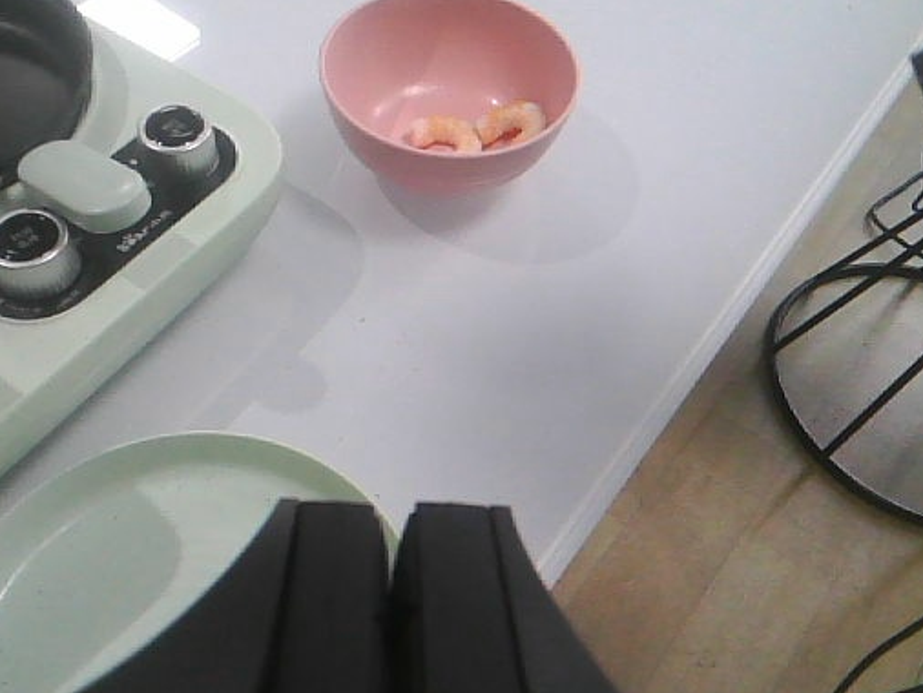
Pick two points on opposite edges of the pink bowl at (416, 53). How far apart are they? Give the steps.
Physical size ≈ 13.1 cm
Edges: (325, 90), (577, 90)
Apparent size = 577 − 325 = 252 px
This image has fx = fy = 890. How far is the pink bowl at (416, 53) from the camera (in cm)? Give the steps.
Distance from the camera = focal length × physical size / apparent size = 890 × 13.1 / 252 = 46.3 cm
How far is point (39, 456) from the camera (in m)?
0.392
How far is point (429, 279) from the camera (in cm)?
46.0
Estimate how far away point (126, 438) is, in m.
0.401
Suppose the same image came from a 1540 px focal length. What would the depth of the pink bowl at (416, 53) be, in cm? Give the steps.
Distance from the camera = focal length × physical size / apparent size = 1540 × 13.1 / 252 = 80.1 cm
